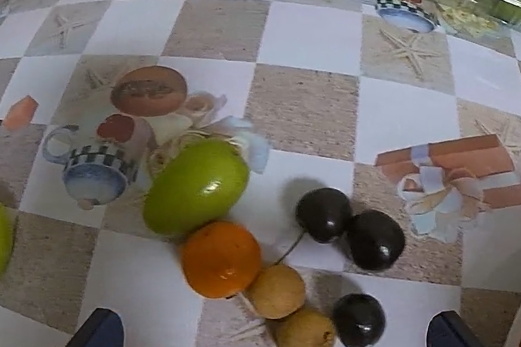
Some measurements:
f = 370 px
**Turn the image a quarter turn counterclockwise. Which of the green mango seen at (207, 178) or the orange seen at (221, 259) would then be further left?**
The green mango

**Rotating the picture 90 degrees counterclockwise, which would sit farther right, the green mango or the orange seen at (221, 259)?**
The orange

